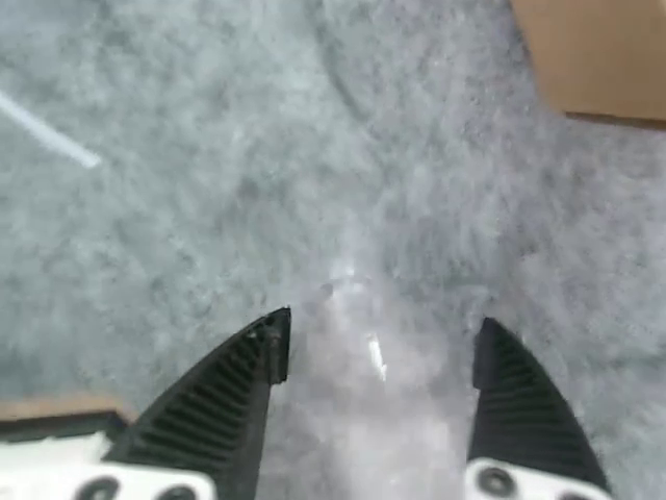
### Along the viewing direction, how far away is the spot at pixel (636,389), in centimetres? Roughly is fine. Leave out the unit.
17

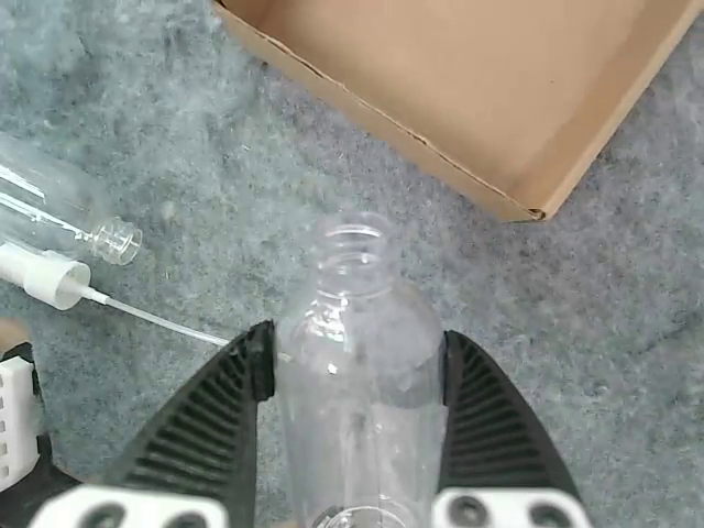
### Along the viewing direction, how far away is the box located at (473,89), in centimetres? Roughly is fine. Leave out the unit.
23

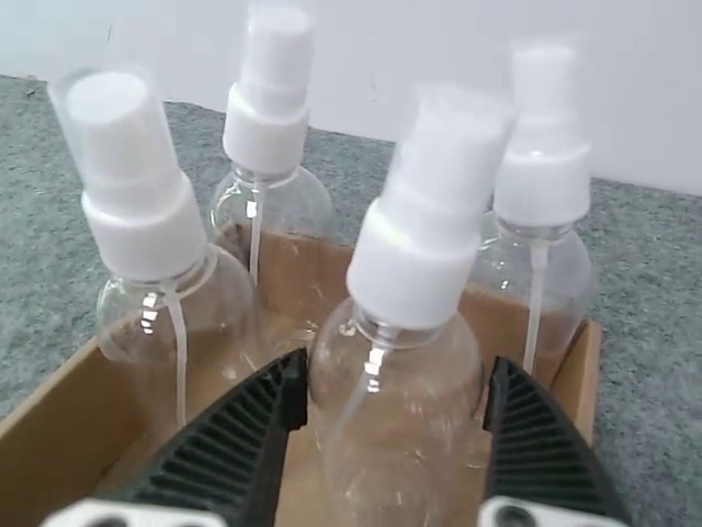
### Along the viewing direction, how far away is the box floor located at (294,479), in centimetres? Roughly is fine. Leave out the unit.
19

